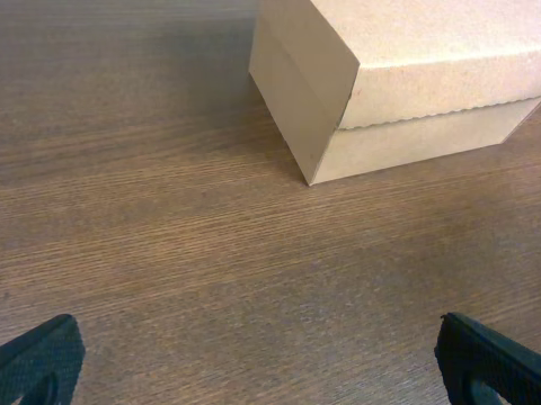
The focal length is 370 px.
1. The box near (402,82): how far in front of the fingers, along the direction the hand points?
13.1 cm.
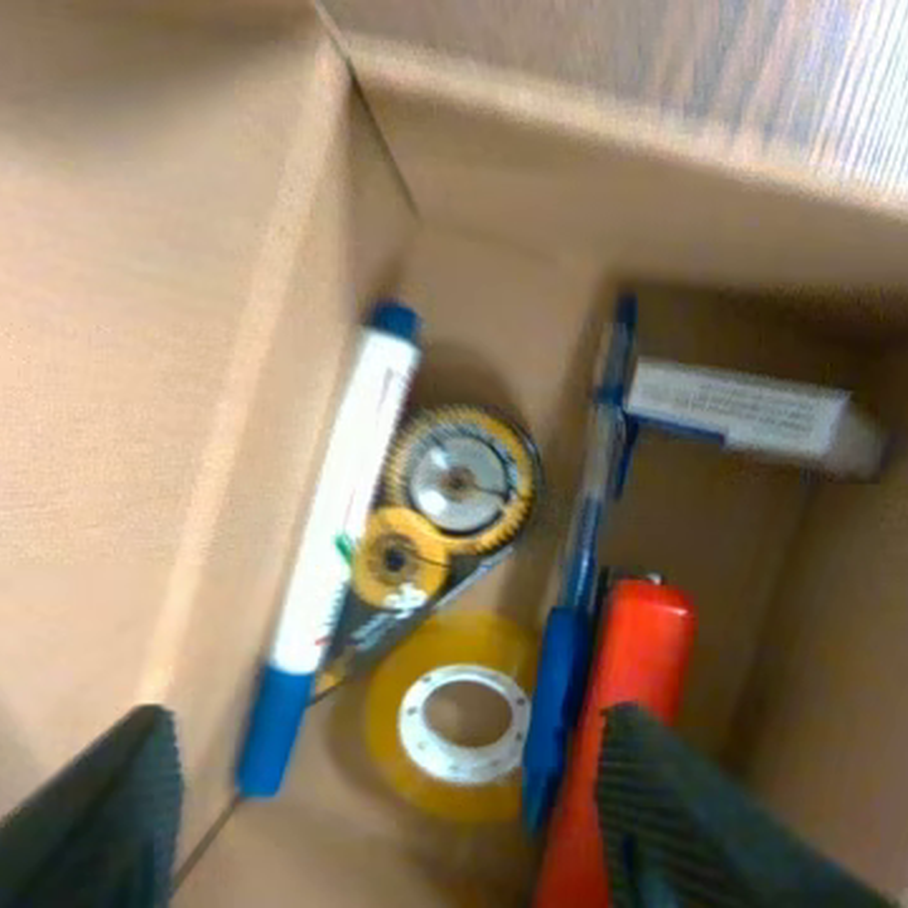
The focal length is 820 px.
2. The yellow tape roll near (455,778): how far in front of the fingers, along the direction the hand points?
9.6 cm.
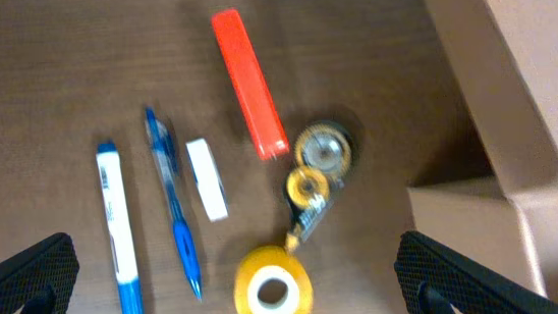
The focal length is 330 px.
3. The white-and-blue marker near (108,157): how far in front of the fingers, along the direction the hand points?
13.9 cm.
